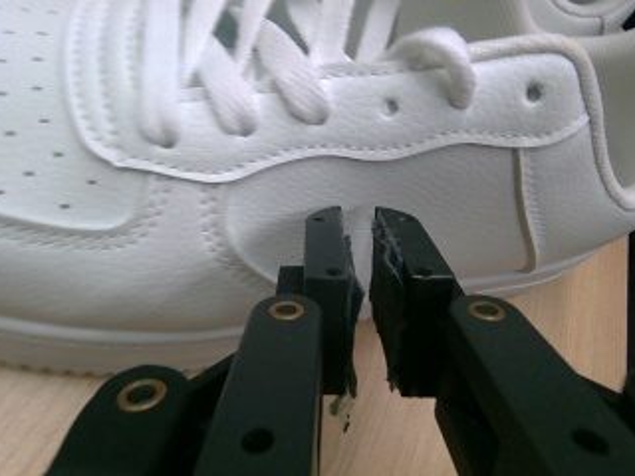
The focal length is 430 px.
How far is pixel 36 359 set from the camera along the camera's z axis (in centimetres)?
11.3

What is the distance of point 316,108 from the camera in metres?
0.085

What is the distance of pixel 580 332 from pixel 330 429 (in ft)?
0.434

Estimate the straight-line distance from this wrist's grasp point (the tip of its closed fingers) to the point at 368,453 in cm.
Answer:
7.0

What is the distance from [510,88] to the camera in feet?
0.277

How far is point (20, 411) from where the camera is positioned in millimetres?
116

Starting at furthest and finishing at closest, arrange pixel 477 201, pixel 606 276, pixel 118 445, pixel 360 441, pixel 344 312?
pixel 606 276
pixel 360 441
pixel 477 201
pixel 344 312
pixel 118 445

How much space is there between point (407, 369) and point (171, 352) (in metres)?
0.062

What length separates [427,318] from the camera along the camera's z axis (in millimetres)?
77

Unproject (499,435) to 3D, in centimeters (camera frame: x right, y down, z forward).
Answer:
(2.3, 2.5, 5.5)

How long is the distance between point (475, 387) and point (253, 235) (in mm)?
54

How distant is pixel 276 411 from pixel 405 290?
3.4 cm

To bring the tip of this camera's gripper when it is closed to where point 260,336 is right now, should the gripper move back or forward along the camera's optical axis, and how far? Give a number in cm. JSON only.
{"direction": "back", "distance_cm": 4.8}

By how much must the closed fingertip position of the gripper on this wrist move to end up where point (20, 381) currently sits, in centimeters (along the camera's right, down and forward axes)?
(-9.2, 3.3, 0.5)

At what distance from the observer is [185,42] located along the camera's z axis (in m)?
0.094

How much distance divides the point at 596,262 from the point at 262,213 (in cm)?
20.7

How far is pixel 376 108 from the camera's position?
8.6 centimetres

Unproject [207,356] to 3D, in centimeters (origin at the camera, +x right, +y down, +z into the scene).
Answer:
(-3.0, 3.2, 11.7)

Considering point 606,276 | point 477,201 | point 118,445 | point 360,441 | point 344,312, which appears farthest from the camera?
point 606,276

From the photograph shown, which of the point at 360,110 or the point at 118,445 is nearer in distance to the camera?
the point at 118,445

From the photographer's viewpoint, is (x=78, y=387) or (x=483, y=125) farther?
(x=78, y=387)

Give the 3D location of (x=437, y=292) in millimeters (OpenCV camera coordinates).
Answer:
(21, 10, 76)

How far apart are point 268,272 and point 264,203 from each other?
0.68 inches

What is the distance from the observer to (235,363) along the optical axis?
0.061m

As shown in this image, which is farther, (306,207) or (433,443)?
(433,443)

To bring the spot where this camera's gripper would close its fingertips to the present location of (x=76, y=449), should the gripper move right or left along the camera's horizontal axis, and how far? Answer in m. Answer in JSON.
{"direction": "left", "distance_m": 0.037}

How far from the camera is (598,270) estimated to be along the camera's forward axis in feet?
0.732
